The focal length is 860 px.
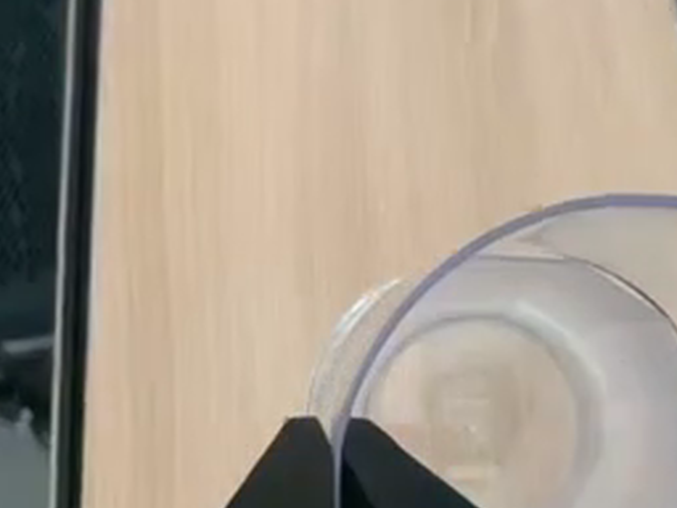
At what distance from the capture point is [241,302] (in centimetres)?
26.9

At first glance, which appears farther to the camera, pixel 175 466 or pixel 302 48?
pixel 302 48

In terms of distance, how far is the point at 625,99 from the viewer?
28.2 centimetres

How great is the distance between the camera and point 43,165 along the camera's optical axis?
80.9cm

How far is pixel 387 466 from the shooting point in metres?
0.089

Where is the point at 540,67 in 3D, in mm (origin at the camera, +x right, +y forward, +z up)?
(64, 290, 60)

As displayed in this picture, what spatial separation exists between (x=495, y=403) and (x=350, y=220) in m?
0.119

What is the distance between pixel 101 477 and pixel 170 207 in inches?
3.60

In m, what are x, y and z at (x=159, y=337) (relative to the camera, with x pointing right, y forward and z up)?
(-0.057, 0.266, -0.026)

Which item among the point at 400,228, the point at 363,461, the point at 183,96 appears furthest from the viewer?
the point at 183,96

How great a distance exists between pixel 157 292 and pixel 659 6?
0.615ft

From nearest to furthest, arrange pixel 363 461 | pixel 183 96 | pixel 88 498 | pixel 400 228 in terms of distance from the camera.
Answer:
pixel 363 461 → pixel 88 498 → pixel 400 228 → pixel 183 96

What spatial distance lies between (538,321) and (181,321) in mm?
135

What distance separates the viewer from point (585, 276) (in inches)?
6.23

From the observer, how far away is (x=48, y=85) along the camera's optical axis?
844mm

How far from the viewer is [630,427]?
0.517 feet

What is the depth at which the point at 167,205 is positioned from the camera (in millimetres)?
285

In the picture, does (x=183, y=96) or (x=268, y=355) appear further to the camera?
(x=183, y=96)

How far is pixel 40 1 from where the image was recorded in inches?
34.93

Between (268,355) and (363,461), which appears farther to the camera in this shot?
(268,355)

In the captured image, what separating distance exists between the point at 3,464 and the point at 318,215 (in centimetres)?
118.2

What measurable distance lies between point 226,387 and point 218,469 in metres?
0.025

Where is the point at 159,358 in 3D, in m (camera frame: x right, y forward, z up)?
(-0.056, 0.263, -0.033)
